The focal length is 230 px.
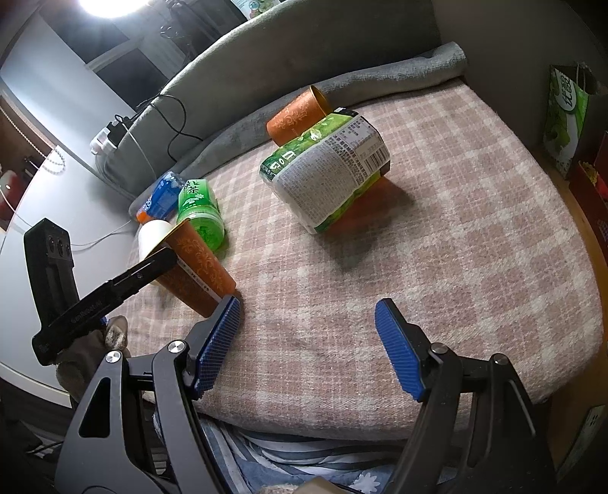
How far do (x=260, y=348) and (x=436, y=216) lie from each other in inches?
7.88

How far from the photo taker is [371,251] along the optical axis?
0.20 meters

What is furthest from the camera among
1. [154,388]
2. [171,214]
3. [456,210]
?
[171,214]

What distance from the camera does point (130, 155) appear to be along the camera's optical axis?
0.44m

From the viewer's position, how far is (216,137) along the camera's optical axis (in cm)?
40.8

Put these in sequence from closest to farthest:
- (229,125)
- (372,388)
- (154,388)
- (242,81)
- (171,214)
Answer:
(154,388) < (372,388) < (242,81) < (229,125) < (171,214)

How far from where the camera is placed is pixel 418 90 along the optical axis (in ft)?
0.86

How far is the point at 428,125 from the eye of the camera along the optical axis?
0.754 ft

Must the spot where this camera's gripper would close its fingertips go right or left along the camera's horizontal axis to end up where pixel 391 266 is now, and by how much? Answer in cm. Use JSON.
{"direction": "right", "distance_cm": 6.9}

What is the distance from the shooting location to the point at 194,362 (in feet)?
0.21

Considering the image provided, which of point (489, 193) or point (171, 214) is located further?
point (171, 214)

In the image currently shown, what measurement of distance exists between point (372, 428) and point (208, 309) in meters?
0.18

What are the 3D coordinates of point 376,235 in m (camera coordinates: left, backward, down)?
(-0.062, -0.201, -0.005)

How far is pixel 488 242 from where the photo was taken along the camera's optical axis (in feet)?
0.47

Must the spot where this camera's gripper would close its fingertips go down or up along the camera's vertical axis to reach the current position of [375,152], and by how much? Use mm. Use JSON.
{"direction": "up", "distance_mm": 111}

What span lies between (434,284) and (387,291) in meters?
0.04

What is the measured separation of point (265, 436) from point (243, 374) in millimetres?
85

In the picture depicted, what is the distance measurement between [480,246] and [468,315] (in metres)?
0.06

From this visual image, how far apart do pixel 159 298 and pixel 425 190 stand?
0.41m

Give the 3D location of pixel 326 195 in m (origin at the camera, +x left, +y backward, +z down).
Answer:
(-0.017, -0.180, -0.035)

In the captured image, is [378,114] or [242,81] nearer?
[378,114]

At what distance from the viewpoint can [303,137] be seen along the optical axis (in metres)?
0.19

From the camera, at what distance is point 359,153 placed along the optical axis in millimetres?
177

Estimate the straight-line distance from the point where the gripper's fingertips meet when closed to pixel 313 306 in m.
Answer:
0.07

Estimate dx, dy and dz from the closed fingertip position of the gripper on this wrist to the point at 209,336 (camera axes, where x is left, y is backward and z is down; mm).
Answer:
(38, 48, 1)

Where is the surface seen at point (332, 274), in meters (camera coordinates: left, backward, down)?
(-0.024, -0.204, 0.030)

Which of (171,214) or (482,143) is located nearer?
(482,143)
